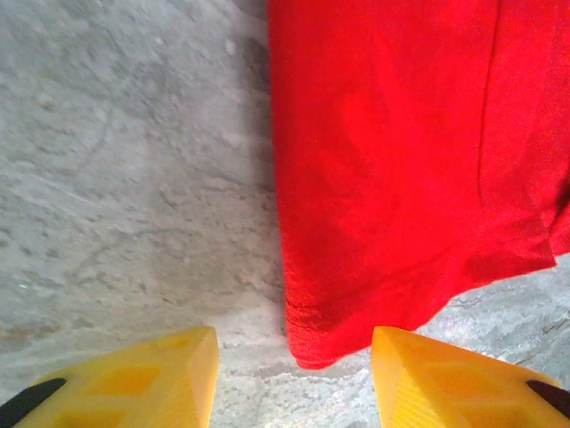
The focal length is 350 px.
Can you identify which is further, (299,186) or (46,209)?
(299,186)

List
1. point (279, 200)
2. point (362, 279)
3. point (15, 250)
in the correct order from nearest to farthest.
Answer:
1. point (15, 250)
2. point (279, 200)
3. point (362, 279)

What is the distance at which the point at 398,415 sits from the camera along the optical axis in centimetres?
7.2

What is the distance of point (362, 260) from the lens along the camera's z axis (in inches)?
4.39

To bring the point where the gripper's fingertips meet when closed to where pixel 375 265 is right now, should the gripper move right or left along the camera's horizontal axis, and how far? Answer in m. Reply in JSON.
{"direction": "right", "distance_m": 0.027}

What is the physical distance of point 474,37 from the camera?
0.11 meters

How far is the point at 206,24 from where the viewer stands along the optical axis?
71mm

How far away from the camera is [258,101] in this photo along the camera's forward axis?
8.1cm

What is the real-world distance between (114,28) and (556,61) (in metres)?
0.15

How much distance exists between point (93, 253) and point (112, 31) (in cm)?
4.5

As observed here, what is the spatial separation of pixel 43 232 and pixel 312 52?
0.230 ft

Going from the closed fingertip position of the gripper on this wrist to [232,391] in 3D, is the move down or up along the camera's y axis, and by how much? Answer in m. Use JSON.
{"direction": "down", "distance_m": 0.020}

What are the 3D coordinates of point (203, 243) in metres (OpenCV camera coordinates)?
(-0.021, 0.007, 0.086)

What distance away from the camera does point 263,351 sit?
0.11 metres

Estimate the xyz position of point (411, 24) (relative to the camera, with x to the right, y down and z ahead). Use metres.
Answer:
(0.033, -0.051, 0.094)

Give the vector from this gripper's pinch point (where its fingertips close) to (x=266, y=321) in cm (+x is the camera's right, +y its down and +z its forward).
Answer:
(-0.8, -0.3, 1.1)

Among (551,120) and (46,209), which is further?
(551,120)

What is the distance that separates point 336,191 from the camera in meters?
0.10

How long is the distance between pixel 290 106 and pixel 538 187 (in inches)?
4.83

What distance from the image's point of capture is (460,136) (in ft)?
0.38

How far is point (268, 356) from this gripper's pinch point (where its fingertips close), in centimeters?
2.0

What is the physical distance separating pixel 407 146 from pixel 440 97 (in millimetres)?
19

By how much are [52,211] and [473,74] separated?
0.12 metres

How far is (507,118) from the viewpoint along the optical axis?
12.4cm

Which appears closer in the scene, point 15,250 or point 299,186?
point 15,250

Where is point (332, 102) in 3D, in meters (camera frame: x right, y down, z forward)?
(0.011, -0.028, 0.089)

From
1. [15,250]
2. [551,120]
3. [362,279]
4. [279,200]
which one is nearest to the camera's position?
[15,250]
